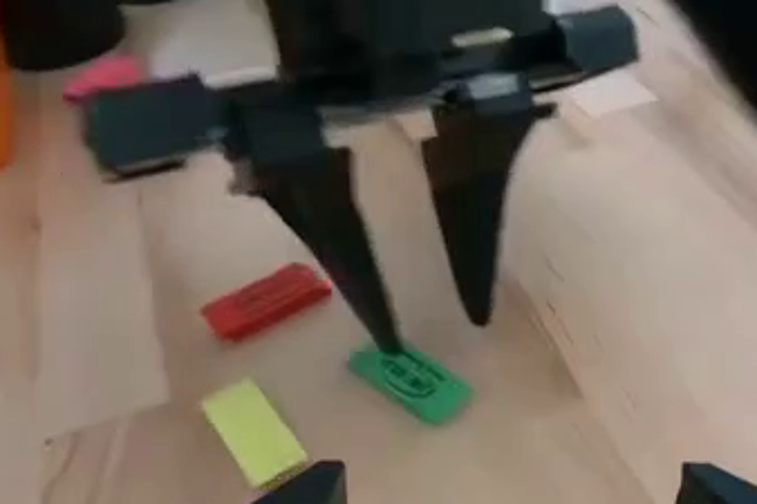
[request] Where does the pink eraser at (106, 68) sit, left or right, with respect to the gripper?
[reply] Left.
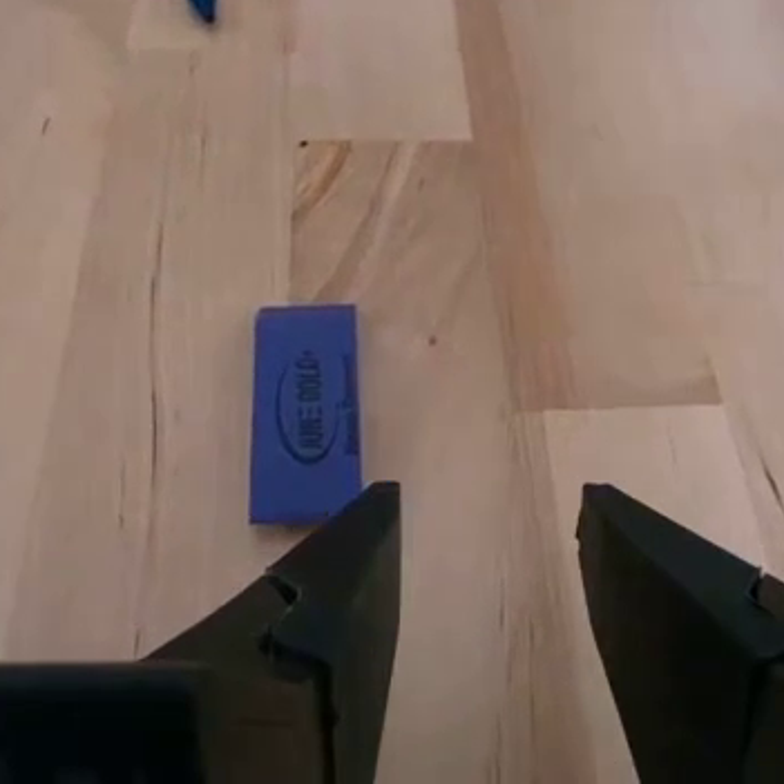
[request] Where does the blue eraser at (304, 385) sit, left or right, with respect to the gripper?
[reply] Left.
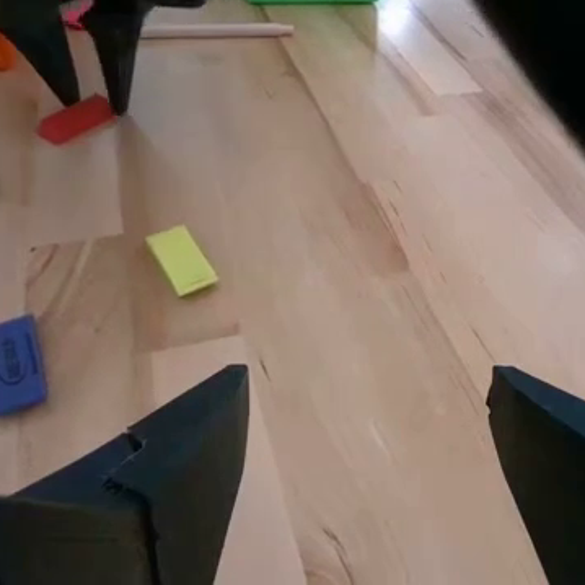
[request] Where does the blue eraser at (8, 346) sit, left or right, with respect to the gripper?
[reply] Left.
